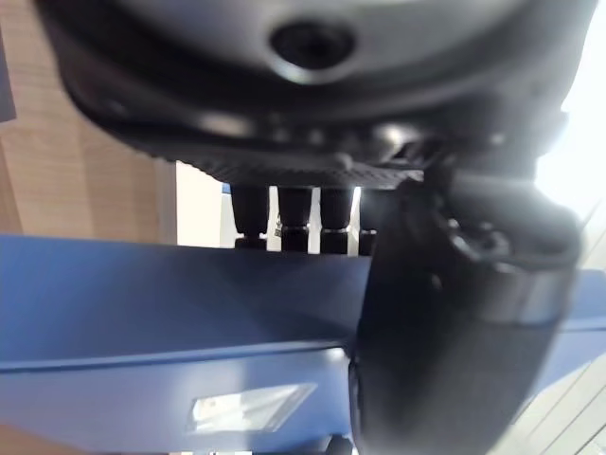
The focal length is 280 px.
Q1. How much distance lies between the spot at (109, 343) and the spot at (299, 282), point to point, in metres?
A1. 0.053 m

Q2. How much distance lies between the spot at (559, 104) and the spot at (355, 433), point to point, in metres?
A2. 0.088 m

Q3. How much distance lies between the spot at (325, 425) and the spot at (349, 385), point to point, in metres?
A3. 0.062 m

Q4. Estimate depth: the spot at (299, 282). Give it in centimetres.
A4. 9.3 cm

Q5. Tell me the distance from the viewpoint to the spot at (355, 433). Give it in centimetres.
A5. 8.1 cm

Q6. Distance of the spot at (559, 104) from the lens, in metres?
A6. 0.044 m

